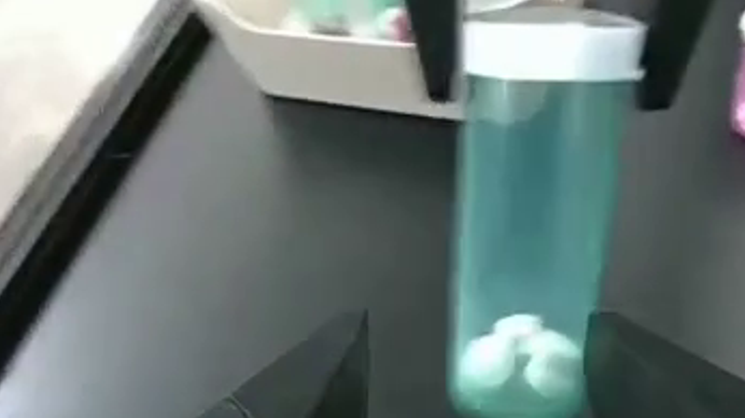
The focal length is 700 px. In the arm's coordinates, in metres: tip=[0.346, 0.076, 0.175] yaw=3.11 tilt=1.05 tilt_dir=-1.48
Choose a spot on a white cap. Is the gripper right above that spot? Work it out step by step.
White cap: pixel (554, 48)
Spot straight below the gripper: (481, 339)
Offset right in the picture ≈ 0.016 m
Offset up in the picture ≈ 0.019 m
Picture right, in the arm's axes = (cos(yaw), sin(yaw)) = (cos(3.11), sin(3.11)) = (-1.000, 0.032)
Picture up, in the arm's axes = (-sin(yaw), cos(yaw)) = (-0.032, -1.000)
Move = offset right × picture right + offset up × picture up = 0.016 × (-1.000, 0.032) + 0.019 × (-0.032, -1.000) = (-0.017, -0.018) m
Goal = tip + move = (0.346, 0.076) + (-0.017, -0.018) = (0.329, 0.058) m
Length of the move = √((-0.017)² + (-0.018)²) = 0.025 m
Lined up (within 0.02 m)? 0.025 ≥ 0.02, so no
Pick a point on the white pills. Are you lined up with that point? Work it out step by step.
White pills: pixel (539, 363)
Spot straight below the gripper: (481, 339)
Offset right in the picture ≈ 0.008 m
Offset up in the picture ≈ -0.003 m
Picture right, in the arm's axes = (cos(yaw), sin(yaw)) = (cos(3.11), sin(3.11)) = (-1.000, 0.032)
Picture up, in the arm's axes = (-sin(yaw), cos(yaw)) = (-0.032, -1.000)
Move = offset right × picture right + offset up × picture up = 0.008 × (-1.000, 0.032) + (-0.003) × (-0.032, -1.000) = (-0.008, 0.003) m
Goal = tip + move = (0.346, 0.076) + (-0.008, 0.003) = (0.338, 0.079) m
Length of the move = √((-0.008)² + 0.003²) = 0.009 m
Lined up (within 0.02 m)? 0.009 < 0.02, so yes
